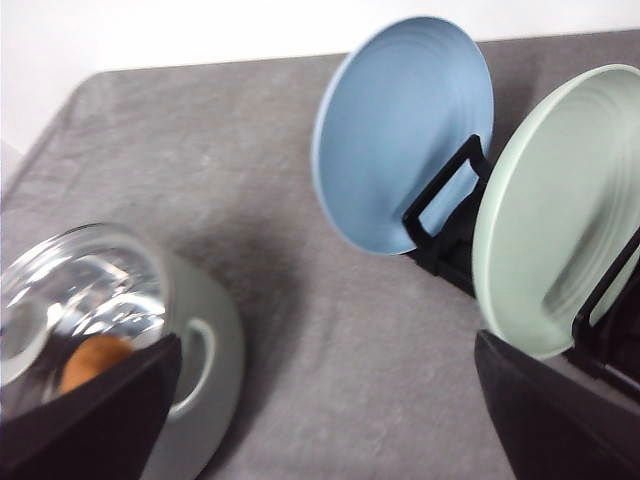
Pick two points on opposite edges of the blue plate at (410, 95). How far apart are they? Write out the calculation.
Real span ≈ 18.9 cm
Opposite edges: (330, 218), (468, 36)
Span in pixels = √((468 - 330)² + (218 - 36)²) = 228 px
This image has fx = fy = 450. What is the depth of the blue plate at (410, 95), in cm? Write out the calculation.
Distance = focal length × real span / span in pixels = 450 × 18.9 / 228 = 37.3 cm
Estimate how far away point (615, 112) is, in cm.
31.3
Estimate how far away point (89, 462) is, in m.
0.08
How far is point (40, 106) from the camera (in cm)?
91.9
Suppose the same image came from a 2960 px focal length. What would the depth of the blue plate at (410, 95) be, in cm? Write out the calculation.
Distance = focal length × real span / span in pixels = 2960 × 18.9 / 228 = 245.4 cm
